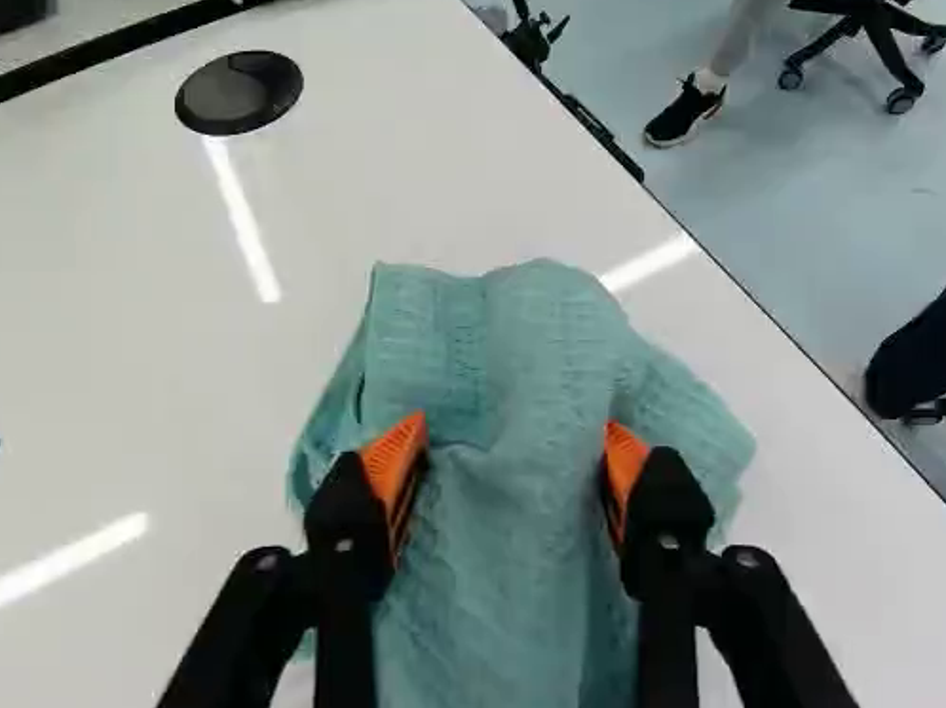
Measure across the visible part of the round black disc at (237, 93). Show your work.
Physical size ≈ 9.1 cm
Opposite edges: (176, 108), (303, 77)
Size in the image = √((303 − 176)² + (108 − 77)²) = 131 px
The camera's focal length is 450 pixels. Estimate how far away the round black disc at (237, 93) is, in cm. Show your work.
Distance from the camera = focal length × physical size ÷ size in the image = 450 × 9.1 ÷ 131 = 31.3 cm
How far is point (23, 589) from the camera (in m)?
0.19
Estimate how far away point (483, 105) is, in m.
0.32
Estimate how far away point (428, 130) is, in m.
0.31
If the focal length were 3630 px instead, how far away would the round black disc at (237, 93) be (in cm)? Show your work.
Distance from the camera = focal length × physical size ÷ size in the image = 3630 × 9.1 ÷ 131 = 252.2 cm
